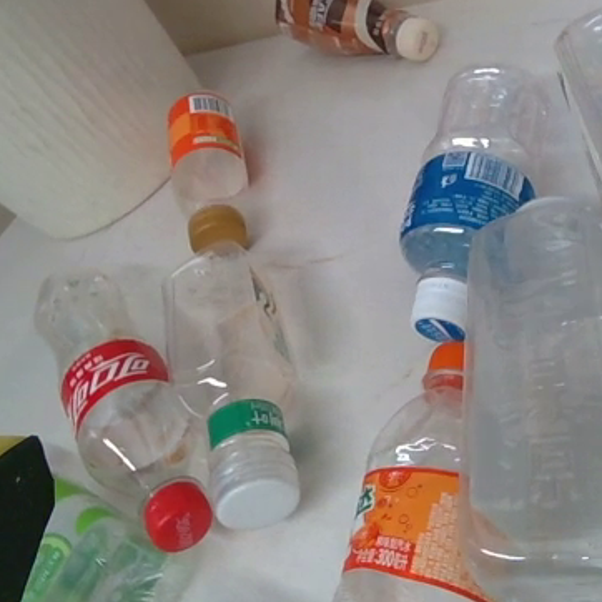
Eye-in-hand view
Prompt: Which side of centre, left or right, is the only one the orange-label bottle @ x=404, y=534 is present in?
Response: right

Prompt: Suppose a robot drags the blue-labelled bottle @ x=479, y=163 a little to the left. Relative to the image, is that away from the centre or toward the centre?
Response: toward the centre

